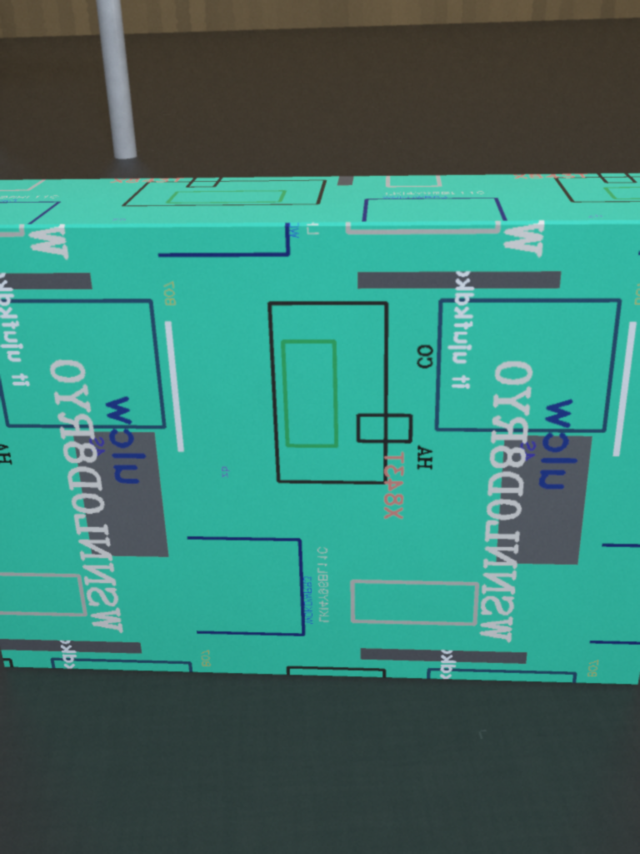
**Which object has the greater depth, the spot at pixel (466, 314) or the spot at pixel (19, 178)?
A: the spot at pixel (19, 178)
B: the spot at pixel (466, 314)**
A

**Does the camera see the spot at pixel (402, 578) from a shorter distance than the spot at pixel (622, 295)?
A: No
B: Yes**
A

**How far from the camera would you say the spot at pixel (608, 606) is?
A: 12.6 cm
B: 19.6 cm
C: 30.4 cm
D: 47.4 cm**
C

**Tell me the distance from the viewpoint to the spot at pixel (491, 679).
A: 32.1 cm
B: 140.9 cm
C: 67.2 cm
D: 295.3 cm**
A

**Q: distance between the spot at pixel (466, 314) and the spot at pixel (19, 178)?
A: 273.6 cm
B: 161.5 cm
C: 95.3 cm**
C

